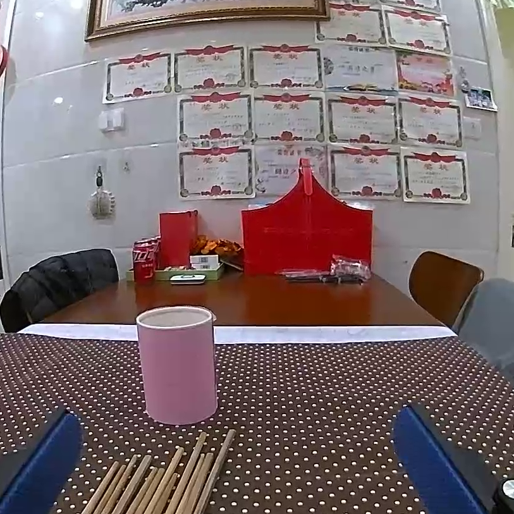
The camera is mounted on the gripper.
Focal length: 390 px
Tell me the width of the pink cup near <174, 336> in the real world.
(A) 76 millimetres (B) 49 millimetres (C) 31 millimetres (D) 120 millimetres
A
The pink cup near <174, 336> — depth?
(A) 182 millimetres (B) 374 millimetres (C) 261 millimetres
B
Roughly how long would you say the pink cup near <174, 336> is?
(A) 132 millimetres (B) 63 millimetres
A
